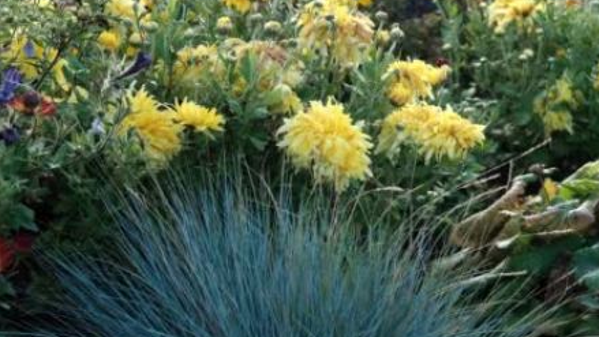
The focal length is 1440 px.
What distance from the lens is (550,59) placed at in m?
5.31

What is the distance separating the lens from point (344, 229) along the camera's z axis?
3393 millimetres

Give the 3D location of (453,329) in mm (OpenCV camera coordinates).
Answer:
(350, 365, 3267)

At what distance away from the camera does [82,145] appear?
343cm

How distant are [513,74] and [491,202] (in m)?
0.89

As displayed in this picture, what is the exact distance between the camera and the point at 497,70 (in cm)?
541

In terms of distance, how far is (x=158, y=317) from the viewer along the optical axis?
133 inches

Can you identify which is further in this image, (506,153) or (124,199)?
(506,153)

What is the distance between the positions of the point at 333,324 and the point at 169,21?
1.28 m

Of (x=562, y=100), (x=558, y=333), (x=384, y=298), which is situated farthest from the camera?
(x=562, y=100)

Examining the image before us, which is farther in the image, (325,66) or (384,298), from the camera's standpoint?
(325,66)

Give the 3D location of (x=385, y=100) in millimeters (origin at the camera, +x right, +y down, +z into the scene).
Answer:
(247, -196, 4136)

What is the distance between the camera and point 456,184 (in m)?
4.14

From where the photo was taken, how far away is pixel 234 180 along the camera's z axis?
12.6 feet

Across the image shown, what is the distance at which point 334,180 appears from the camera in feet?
12.0

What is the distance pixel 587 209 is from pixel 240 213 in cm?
107

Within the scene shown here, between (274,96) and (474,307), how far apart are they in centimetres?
77

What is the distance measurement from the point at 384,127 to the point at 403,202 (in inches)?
8.5

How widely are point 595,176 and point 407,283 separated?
1.12 metres

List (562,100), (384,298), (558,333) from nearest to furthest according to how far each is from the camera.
(384,298)
(558,333)
(562,100)

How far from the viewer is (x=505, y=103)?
5.26 metres

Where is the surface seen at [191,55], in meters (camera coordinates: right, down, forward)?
(-0.30, -0.31, 3.95)

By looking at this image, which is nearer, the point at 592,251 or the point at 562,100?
the point at 592,251
